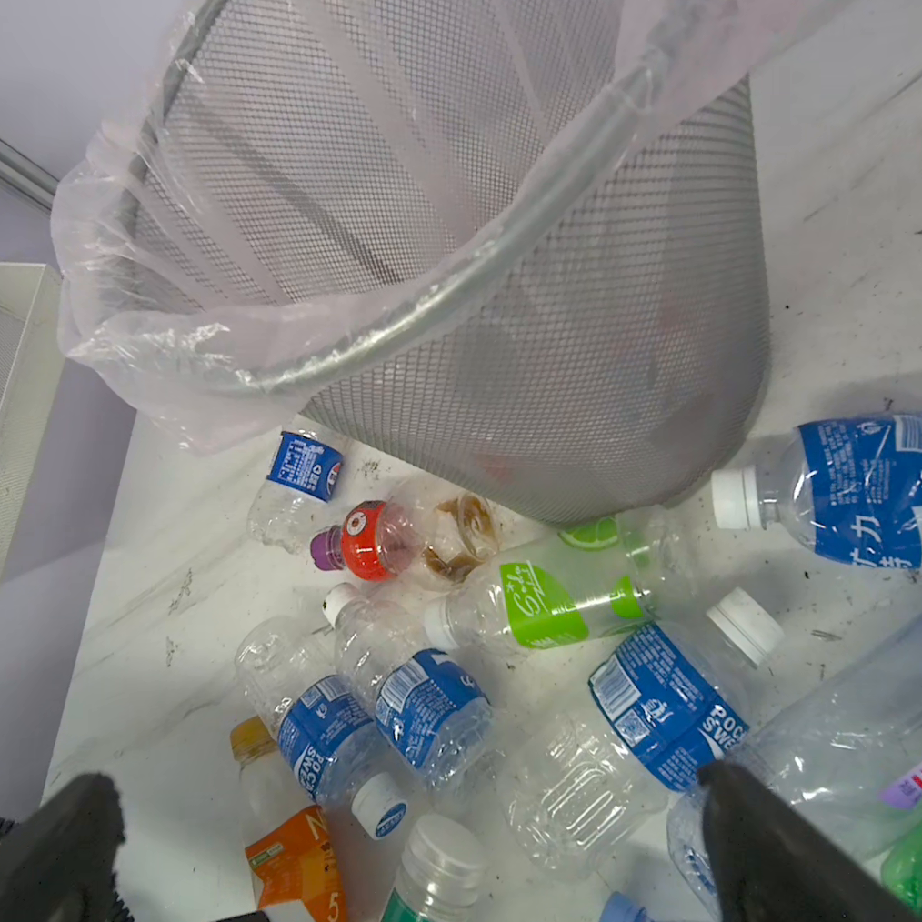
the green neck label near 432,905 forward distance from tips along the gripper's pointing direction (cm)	11.5
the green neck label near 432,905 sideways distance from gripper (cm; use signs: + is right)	+1.8
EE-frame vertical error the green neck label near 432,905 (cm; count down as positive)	+23.9
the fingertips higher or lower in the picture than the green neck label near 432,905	higher
